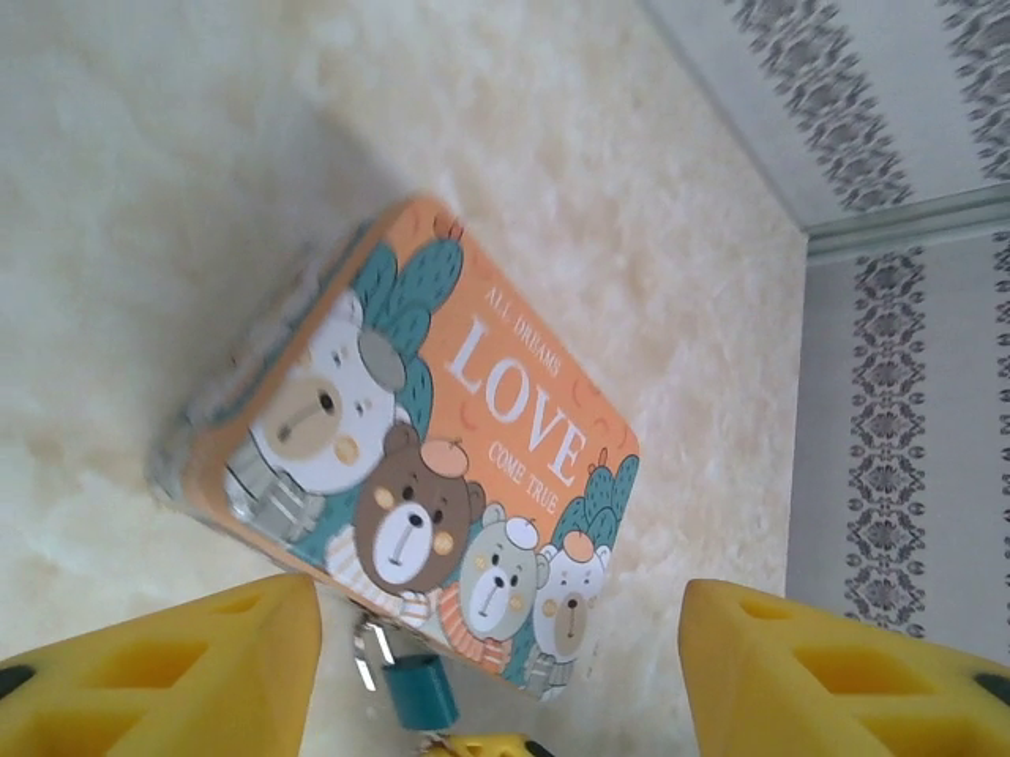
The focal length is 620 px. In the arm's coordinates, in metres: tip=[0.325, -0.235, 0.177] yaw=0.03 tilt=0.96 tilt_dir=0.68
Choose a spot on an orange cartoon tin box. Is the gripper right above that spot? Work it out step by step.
Orange cartoon tin box: at (398, 434)
Going straight down, the gripper lands at: (119, 504)
Offset right in the picture: about 0.059 m
Offset up in the picture: about 0.025 m
Picture right, in the arm's axes = (cos(yaw), sin(yaw)) = (cos(0.03), sin(0.03)) = (1.000, 0.030)
Picture up, in the arm's axes = (-sin(yaw), cos(yaw)) = (-0.030, 1.000)
Move = offset right * picture right + offset up * picture up = 0.059 * (1.000, 0.030) + 0.025 * (-0.030, 1.000) = (0.058, 0.027) m
New position = tip + move = (0.325, -0.235) + (0.058, 0.027) = (0.383, -0.208) m
Length of the move = sqrt(0.058^2 + 0.027^2) = 0.064 m
Lined up (within 0.02 m)? 0.064 >= 0.02, so no
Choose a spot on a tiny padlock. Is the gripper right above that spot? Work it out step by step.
Tiny padlock: at (418, 686)
Going straight down, the gripper lands at: (119, 504)
Offset right in the picture: about 0.082 m
Offset up in the picture: about -0.067 m
Picture right, in the arm's axes = (cos(yaw), sin(yaw)) = (cos(0.03), sin(0.03)) = (1.000, 0.030)
Picture up, in the arm's axes = (-sin(yaw), cos(yaw)) = (-0.030, 1.000)
Move = offset right * picture right + offset up * picture up = 0.082 * (1.000, 0.030) + (-0.067) * (-0.030, 1.000) = (0.084, -0.065) m
New position = tip + move = (0.325, -0.235) + (0.084, -0.065) = (0.409, -0.300) m
Length of the move = sqrt(0.084^2 + (-0.065)^2) = 0.106 m
Lined up (within 0.02 m)? 0.106 >= 0.02, so no
